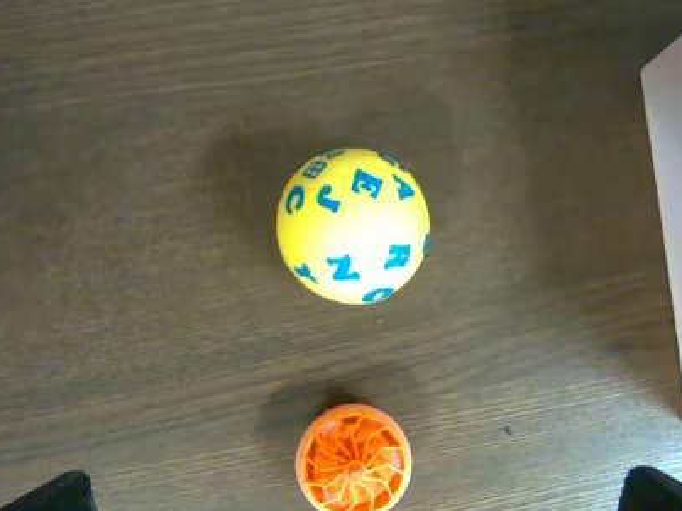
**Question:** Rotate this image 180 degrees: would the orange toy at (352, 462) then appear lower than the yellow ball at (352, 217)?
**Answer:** no

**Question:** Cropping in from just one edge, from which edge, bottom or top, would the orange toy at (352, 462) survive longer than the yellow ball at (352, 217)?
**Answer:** top

